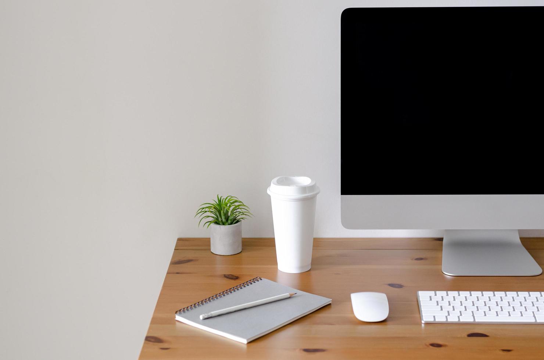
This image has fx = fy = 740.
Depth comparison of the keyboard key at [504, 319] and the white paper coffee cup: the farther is the white paper coffee cup.
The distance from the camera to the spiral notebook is 1.2 meters.
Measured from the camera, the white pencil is 1.2 meters away.
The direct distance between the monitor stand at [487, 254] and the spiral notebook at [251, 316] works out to 0.5 meters.
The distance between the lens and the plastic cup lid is 1.3 meters.
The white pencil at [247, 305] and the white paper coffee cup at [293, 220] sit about 0.2 meters from each other.
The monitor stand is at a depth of 1.4 meters.
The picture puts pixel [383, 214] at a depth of 1.3 meters.
